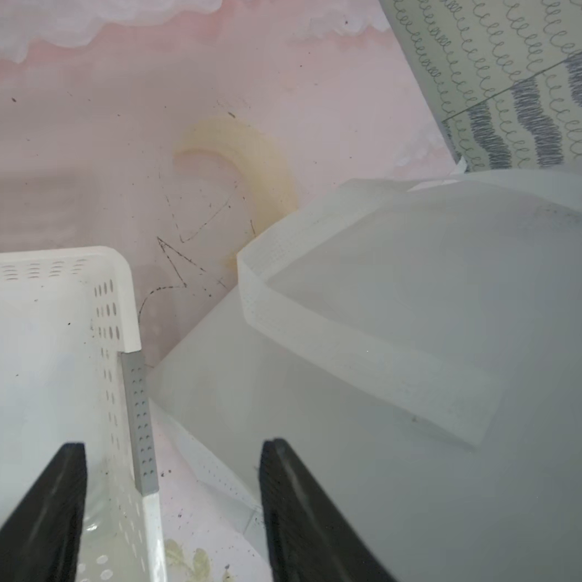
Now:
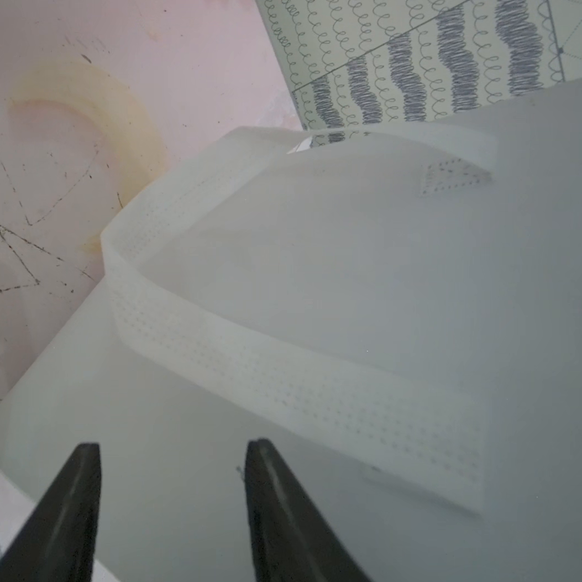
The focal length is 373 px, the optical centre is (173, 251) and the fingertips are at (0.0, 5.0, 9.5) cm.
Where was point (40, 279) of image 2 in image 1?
[187, 283]
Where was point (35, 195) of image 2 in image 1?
[187, 220]
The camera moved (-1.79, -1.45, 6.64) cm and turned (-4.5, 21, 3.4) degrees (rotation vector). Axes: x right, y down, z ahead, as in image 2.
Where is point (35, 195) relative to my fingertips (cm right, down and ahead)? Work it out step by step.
Match in image 1: (187, 220)
Lens distortion: small
Without the rotation = (187, 220) rotated by (4.5, -21, -3.4) degrees = (42, 191)
Parallax in x = 42 - 35 = 7 px, too small to triangulate
Depth ≈ 27.0 cm
Right of the camera ≈ -10.0 cm
Down from the camera ≈ -3.8 cm
From the fingertips = (right, down, depth) - fingertips = (-10.0, -3.8, 27.0) - (0.0, 5.0, 9.5) = (-10.0, -8.8, 17.5) cm
Between the fingers? no
